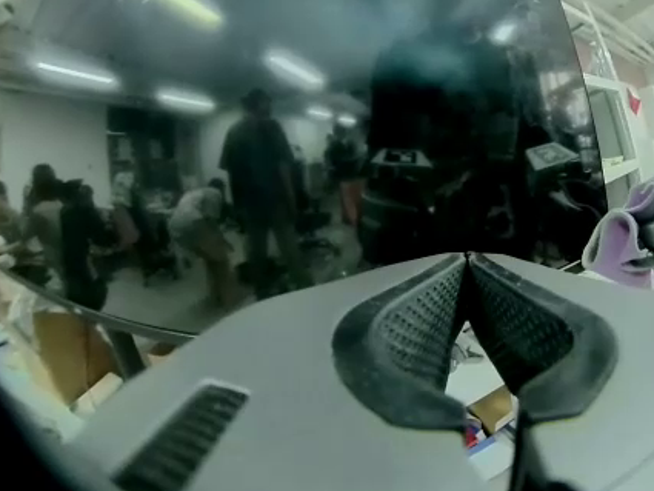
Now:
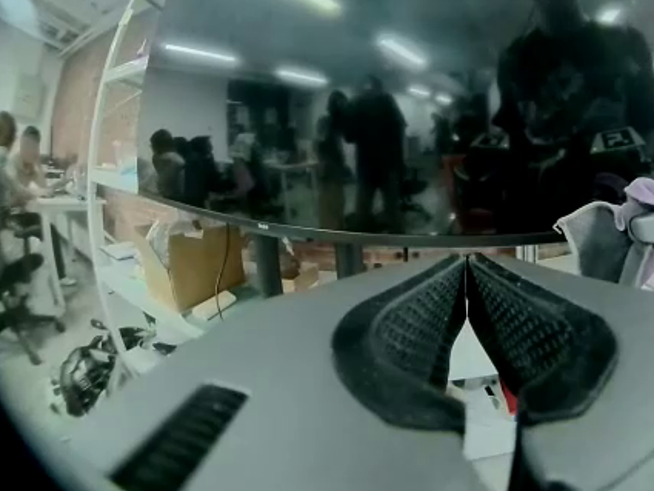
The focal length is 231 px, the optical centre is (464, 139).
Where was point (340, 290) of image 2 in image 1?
on the gripper
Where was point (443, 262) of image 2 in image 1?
on the gripper
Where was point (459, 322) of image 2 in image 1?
on the gripper
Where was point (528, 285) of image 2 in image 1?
on the gripper
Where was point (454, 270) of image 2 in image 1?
on the gripper
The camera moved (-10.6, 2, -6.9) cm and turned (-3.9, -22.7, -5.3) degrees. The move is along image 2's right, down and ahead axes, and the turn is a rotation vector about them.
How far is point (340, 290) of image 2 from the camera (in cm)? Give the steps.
In image 1: it moves with the camera, so can't triangulate
Depth by eye ≈ 6.8 cm
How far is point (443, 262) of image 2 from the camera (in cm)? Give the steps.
In image 1: it moves with the camera, so can't triangulate
Depth by eye ≈ 9.4 cm
